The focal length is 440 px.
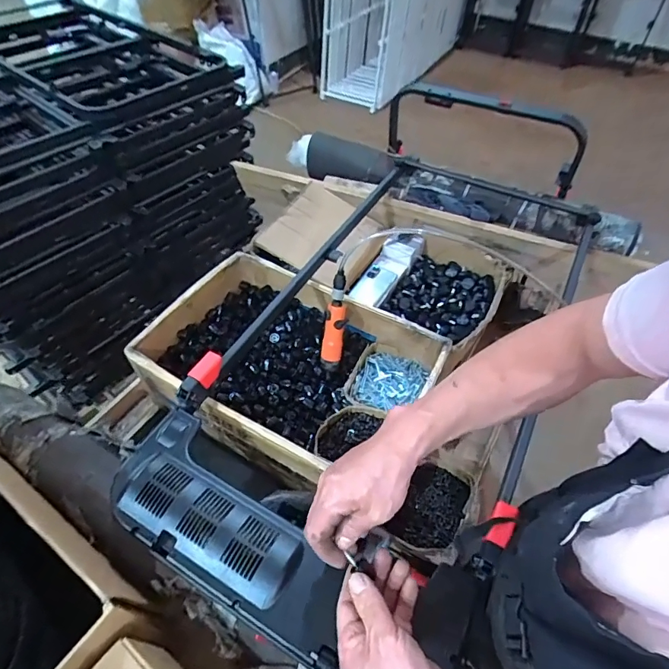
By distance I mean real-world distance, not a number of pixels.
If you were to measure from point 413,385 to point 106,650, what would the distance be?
61.5 cm

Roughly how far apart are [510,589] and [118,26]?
2.444 metres

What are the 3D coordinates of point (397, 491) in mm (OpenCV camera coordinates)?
(64, 159, 444)

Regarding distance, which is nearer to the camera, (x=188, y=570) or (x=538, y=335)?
(x=538, y=335)

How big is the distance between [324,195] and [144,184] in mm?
1088

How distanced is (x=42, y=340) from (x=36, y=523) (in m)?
1.433

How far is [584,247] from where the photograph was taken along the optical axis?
0.951 meters

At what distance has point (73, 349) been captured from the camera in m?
1.757

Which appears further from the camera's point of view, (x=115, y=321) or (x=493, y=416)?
(x=115, y=321)

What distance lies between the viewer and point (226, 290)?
101.4 centimetres

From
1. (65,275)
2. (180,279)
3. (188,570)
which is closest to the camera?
(188,570)

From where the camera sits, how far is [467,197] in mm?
1112

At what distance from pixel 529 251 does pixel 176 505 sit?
3.082ft

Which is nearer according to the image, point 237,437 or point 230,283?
point 237,437

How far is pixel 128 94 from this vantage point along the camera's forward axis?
213.5 centimetres

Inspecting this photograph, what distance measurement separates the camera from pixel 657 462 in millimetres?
301

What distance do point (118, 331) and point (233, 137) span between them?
94.2 cm

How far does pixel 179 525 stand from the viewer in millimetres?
552

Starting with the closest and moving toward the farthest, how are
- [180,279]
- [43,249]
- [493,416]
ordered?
[493,416] < [43,249] < [180,279]

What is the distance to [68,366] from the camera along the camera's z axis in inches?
67.56

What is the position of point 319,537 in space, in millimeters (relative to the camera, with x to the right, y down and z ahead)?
(-15, 205, 441)

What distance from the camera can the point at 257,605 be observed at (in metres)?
0.502

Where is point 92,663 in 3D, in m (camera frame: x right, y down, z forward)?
(-0.249, 0.337, 0.450)
